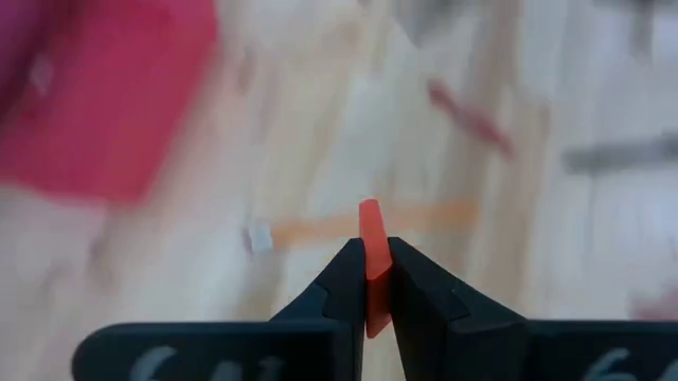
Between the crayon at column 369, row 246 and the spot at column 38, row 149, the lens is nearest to the crayon at column 369, row 246.
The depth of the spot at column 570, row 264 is 26.7 cm.
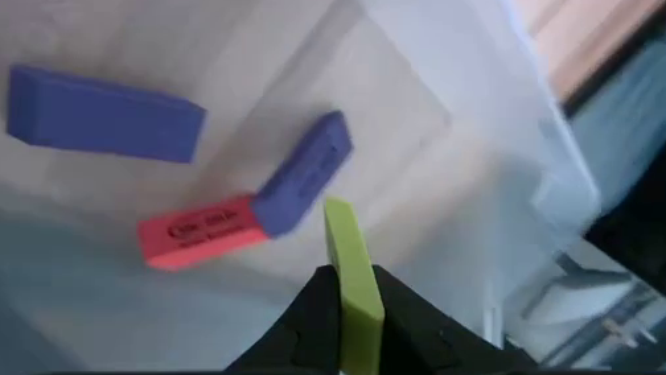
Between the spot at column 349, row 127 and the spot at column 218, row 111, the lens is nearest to the spot at column 218, row 111.
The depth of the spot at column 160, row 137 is 12.4 cm.
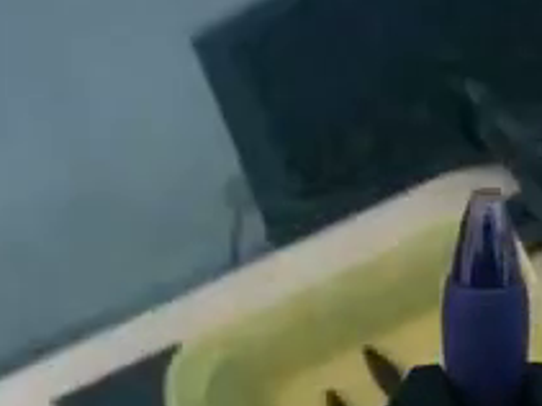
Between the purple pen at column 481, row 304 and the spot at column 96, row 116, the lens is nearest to the purple pen at column 481, row 304.
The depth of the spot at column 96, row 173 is 133.3 cm.
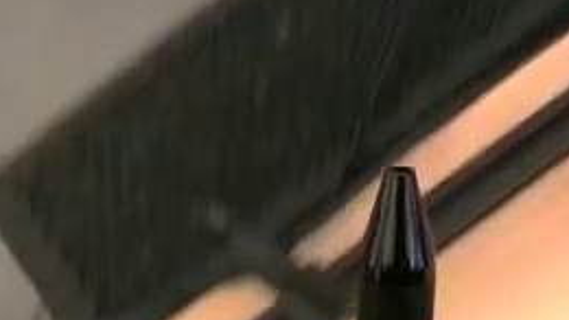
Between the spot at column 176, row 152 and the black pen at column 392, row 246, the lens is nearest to the black pen at column 392, row 246.
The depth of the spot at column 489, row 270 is 28.3 cm.
